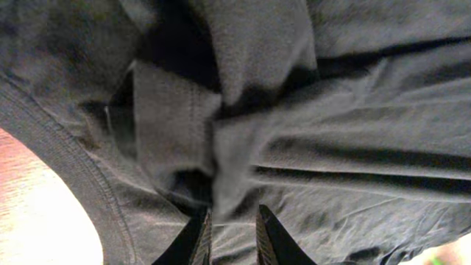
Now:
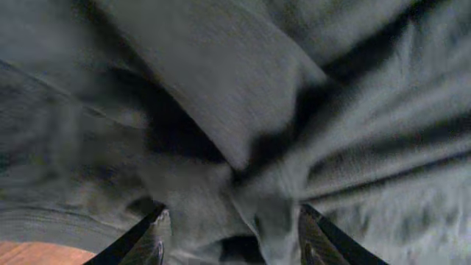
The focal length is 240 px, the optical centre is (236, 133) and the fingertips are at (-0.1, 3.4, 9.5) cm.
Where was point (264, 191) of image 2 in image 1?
[244, 133]
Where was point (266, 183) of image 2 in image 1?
[248, 127]
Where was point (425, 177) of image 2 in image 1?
[337, 186]
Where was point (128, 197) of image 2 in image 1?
[88, 93]
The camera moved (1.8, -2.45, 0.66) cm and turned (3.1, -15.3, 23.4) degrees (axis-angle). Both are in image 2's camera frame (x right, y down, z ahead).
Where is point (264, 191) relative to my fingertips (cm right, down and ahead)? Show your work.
Match in image 1: (244, 133)
Lens distortion: small
Without the rotation = (244, 133) rotated by (-3.1, 15.3, -23.4) degrees = (311, 129)
Parallax in y = 129 - 191 = -62 px
Pixels from centre = 129 - 133 = -4 px
Depth = (focal length × move down - pixels from centre × move ahead) / parallax = (240 × (-2.45) - (-4) × 0.66) / (-62) = (-588 - (-2.64)) / (-62) = -585.36 / (-62) = 9.4 cm
Right of the camera = (x - centre x) × depth / focal length = (264 - 236) × 9.4 / 240 = 1.1 cm
Down from the camera = (y - centre y) × depth / focal length = (191 - 133) × 9.4 / 240 = 2.3 cm
From the fingertips = (right, down, depth) - fingertips = (1.1, 2.3, 9.4) - (-0.1, 3.4, 9.5) = (1.2, -1.1, -0.1) cm
Is that point where the fingertips would close? maybe
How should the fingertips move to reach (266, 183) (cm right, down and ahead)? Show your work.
Match in image 1: (248, 127)
Lens distortion: small
Without the rotation = (248, 127) rotated by (-3.1, 15.3, -23.4) degrees = (312, 122)
Parallax in y = 122 - 183 = -61 px
Pixels from centre = 122 - 133 = -11 px
Depth = (focal length × move down - pixels from centre × move ahead) / parallax = (240 × (-2.45) - (-11) × 0.66) / (-61) = (-588 - (-7.26)) / (-61) = -580.74 / (-61) = 9.5 cm
Right of the camera = (x - centre x) × depth / focal length = (266 - 236) × 9.5 / 240 = 1.2 cm
Down from the camera = (y - centre y) × depth / focal length = (183 - 133) × 9.5 / 240 = 2.0 cm
From the fingertips = (right, down, depth) - fingertips = (1.2, 2.0, 9.5) - (-0.1, 3.4, 9.5) = (1.3, -1.4, 0.0) cm
Is that point where the fingertips would close? maybe
